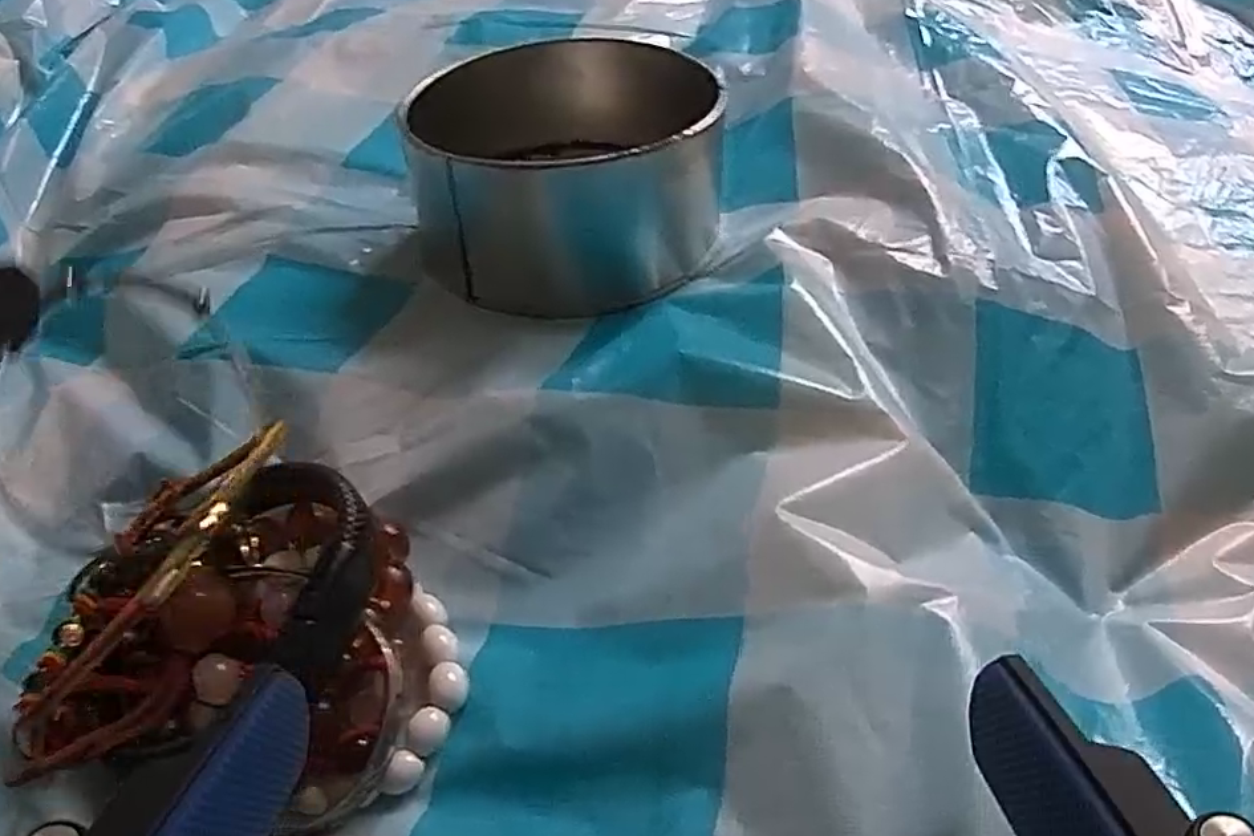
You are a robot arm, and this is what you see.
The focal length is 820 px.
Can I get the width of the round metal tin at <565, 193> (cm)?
Around 8.8 cm
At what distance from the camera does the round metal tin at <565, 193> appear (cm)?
Around 20.3 cm
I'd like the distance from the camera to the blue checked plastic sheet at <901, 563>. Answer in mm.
Around 155 mm
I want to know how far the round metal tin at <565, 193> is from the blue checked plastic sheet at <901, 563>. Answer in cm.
Around 12.3 cm
